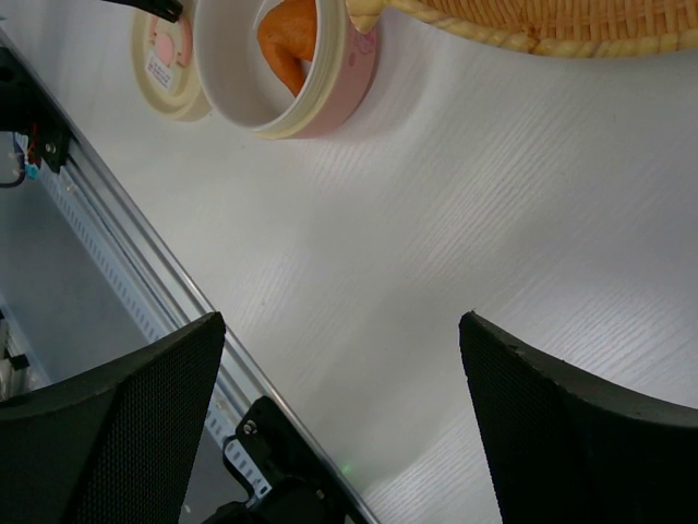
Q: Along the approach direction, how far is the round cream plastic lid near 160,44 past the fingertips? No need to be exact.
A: about 30 centimeters
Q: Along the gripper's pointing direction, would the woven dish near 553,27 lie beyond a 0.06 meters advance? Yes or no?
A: yes
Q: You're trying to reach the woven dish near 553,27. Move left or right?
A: right
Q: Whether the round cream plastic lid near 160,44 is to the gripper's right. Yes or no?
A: no
